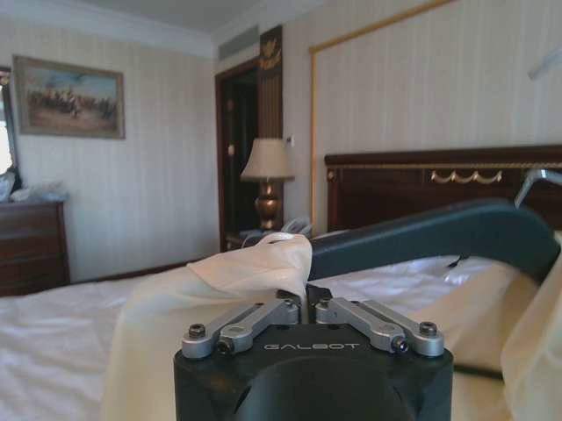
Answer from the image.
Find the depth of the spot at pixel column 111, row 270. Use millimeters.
3336 mm
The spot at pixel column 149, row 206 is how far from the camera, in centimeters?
350.8 cm
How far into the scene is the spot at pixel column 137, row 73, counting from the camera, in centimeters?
330.1 cm
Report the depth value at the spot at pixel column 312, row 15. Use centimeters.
256.8 cm
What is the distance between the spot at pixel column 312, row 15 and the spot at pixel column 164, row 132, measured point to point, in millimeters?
1836 mm
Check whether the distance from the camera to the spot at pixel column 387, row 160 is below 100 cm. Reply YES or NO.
NO
